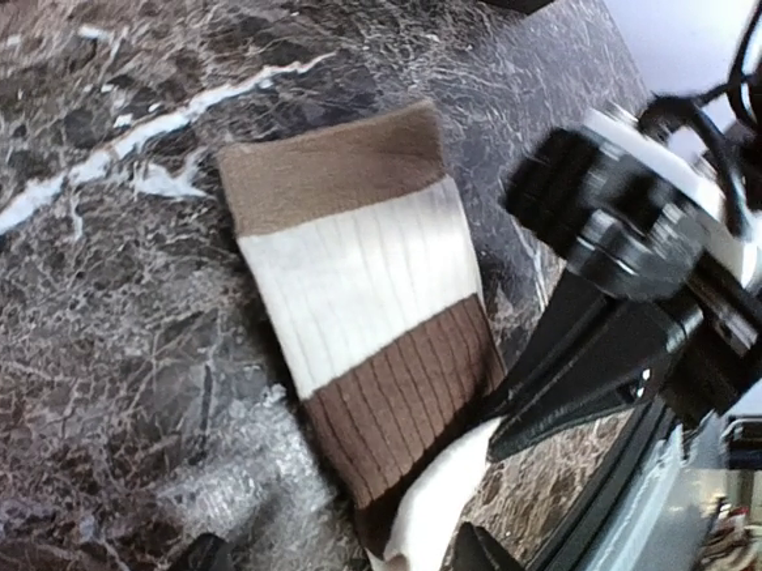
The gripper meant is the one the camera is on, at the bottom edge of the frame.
in-plane offset from the gripper's centerline to the cream-and-brown sock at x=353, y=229: 0 cm to the right, 5 cm up
